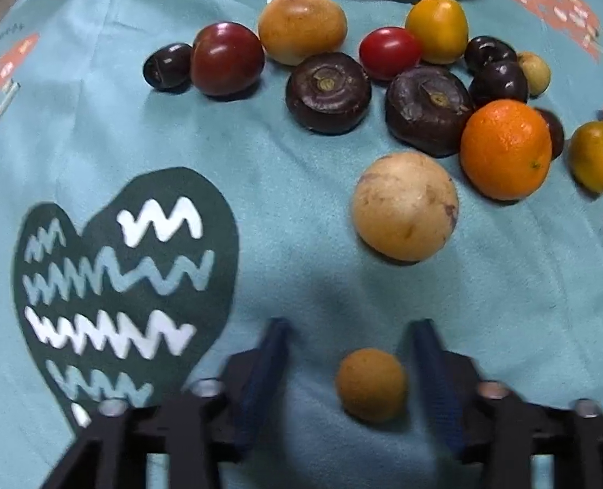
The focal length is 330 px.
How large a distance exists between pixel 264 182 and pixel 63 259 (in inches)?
4.25

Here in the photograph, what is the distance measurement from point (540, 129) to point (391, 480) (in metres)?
0.154

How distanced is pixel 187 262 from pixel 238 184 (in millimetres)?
39

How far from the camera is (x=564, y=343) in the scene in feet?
0.365

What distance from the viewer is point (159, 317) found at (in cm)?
12.1

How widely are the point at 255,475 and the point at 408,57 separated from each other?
0.198 m

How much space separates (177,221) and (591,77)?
30.1 cm

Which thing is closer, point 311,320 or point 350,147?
point 311,320

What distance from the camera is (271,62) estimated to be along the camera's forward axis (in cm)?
16.3

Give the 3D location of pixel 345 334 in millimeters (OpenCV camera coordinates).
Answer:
(16, 34, 120)

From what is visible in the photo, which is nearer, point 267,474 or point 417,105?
point 267,474

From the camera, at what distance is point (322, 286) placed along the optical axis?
12.6cm

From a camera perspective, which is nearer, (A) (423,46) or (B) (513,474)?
(B) (513,474)

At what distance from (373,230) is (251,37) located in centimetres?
11.1

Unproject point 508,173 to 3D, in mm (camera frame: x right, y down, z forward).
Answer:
(80, -28, 110)

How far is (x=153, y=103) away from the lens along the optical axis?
0.521 ft

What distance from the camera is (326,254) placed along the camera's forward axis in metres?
0.130

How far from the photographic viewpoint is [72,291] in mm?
129

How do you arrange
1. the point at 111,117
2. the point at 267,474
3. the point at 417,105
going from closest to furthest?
1. the point at 267,474
2. the point at 417,105
3. the point at 111,117

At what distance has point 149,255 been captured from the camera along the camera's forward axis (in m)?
0.131

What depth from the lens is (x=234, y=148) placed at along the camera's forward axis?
0.482 ft

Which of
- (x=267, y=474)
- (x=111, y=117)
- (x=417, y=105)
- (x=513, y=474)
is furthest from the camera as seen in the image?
(x=111, y=117)

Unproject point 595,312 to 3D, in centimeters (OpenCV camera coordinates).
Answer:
(14.2, 3.5, 11.3)
